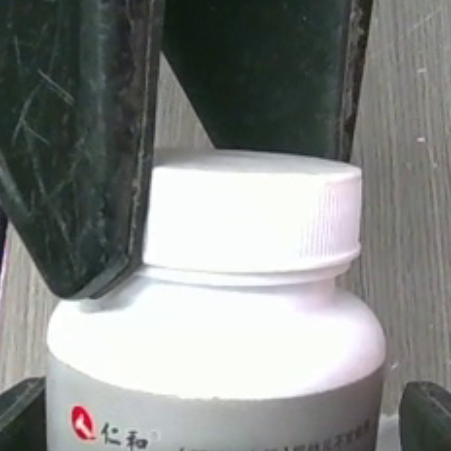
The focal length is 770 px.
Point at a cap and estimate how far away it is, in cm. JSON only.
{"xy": [230, 210], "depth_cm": 9.2}
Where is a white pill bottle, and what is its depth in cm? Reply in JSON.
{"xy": [216, 385], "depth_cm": 9.2}
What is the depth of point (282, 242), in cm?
9.4
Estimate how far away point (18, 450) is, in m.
0.126
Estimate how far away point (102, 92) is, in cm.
8.6
